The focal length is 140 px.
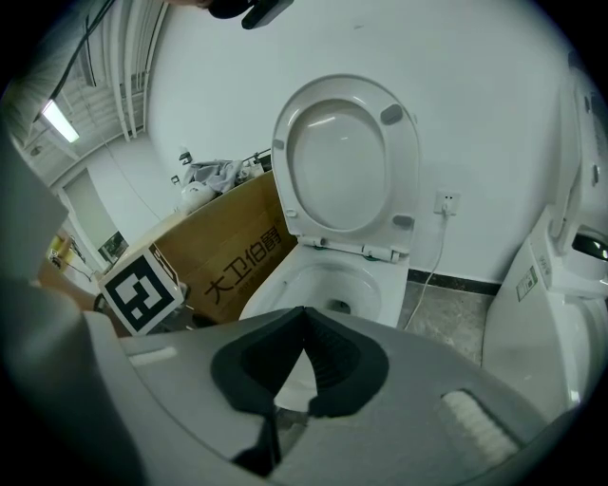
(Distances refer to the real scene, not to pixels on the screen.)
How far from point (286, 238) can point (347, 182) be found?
0.367 m

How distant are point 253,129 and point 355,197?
64.1 cm

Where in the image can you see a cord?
(422,294)

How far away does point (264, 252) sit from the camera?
0.520 m

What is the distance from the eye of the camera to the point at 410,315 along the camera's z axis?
0.516 m

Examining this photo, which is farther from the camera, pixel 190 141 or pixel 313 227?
pixel 190 141

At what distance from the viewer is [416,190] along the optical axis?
20.9cm

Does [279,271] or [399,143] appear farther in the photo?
[279,271]

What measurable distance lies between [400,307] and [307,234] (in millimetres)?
316

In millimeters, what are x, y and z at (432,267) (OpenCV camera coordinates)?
(576, 130, 514)

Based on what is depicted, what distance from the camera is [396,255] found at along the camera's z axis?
11.67 inches

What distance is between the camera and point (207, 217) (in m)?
0.346

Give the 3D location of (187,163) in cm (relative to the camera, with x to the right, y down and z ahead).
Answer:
(-128.3, -81.9, 121.0)

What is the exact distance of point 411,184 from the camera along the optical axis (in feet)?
0.690

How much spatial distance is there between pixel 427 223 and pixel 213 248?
72.9cm

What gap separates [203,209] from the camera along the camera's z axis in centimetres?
33.3

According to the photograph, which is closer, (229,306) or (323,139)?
(323,139)

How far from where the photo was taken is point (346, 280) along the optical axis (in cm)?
43.1
